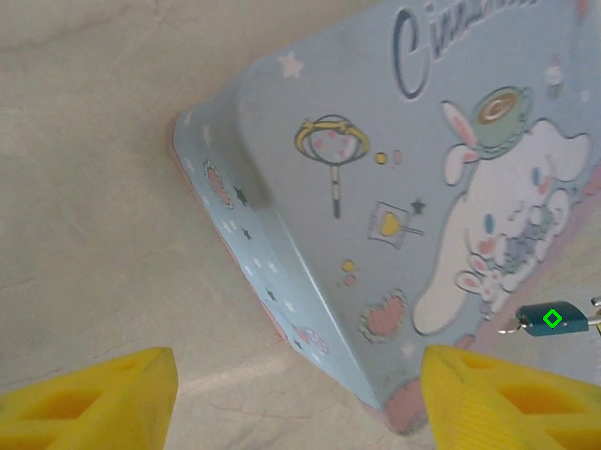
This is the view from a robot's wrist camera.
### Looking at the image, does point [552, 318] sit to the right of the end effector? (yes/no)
yes

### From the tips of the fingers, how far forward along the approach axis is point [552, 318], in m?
0.075 meters

